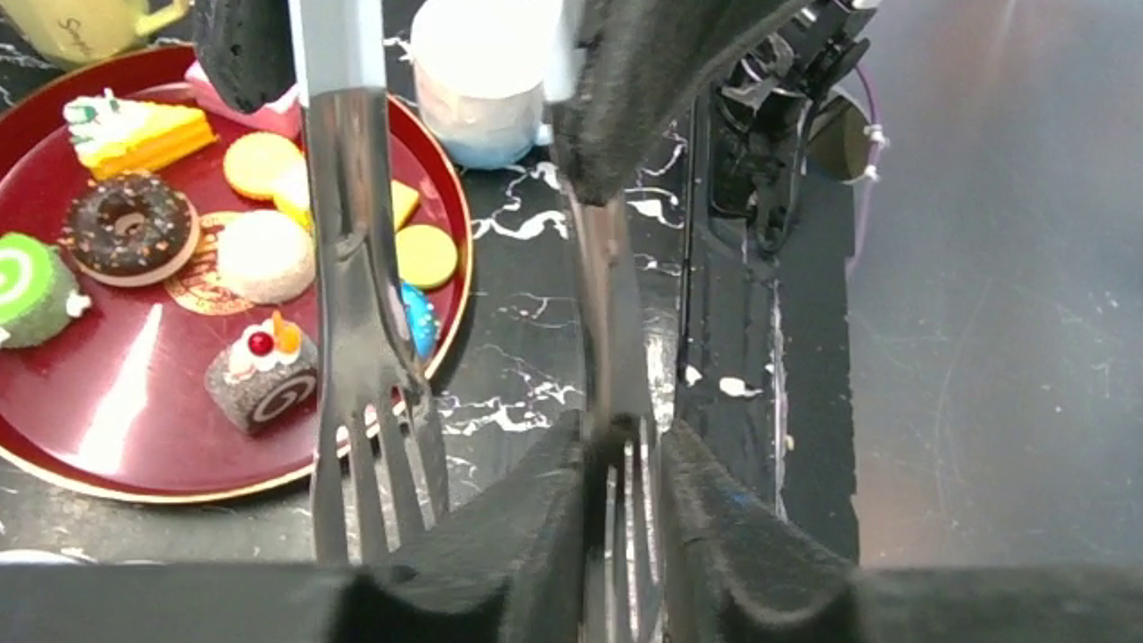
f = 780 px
**Looking from the camera, should the label 'the yellow cake at (130, 135) is on the left of the white mug at (476, 36)' be rejected?**
no

**If the image is read out row by row starting from the top, is the white mug at (476, 36) reached after the chocolate donut at (130, 222)?**
no

**Was the camera aimed too far right to have the yellow cake at (130, 135) centred?**
yes

**Pulling the chocolate donut at (130, 222) to centre it in the picture: is the leading edge its left or right side?**
right

**To shift a zoomed-in viewing window from the chocolate donut at (130, 222) over to the white mug at (476, 36), would the window move left or right?**
right

**In a top-to-bottom list of what's in the photo, would the yellow cake at (130, 135) be placed after the white mug at (476, 36)?**
yes

